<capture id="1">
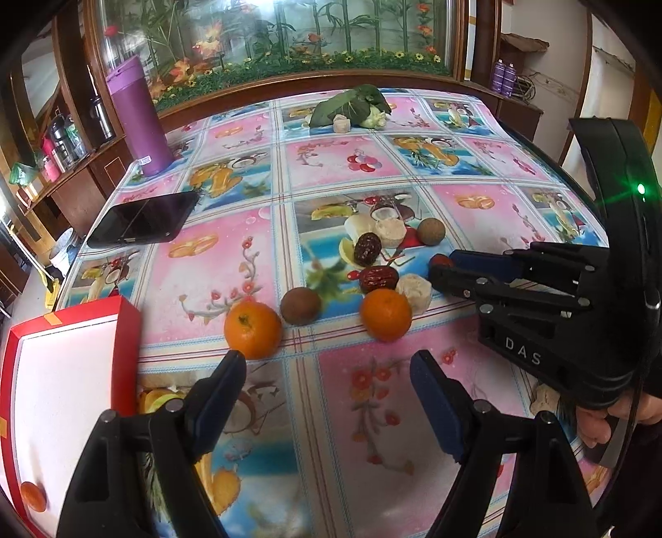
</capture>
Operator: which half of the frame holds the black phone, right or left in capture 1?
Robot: left
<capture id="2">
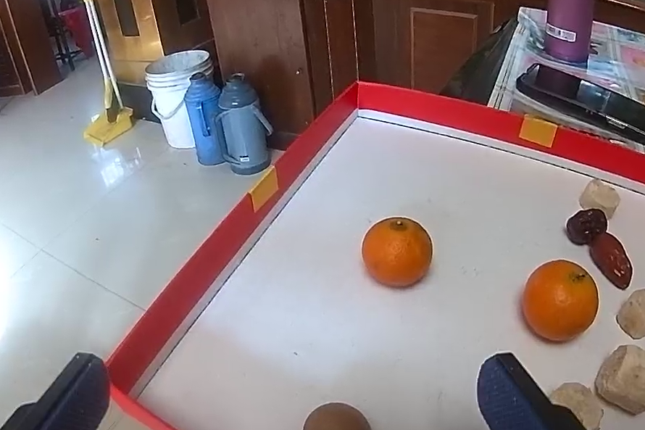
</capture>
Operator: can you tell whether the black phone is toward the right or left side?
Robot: right
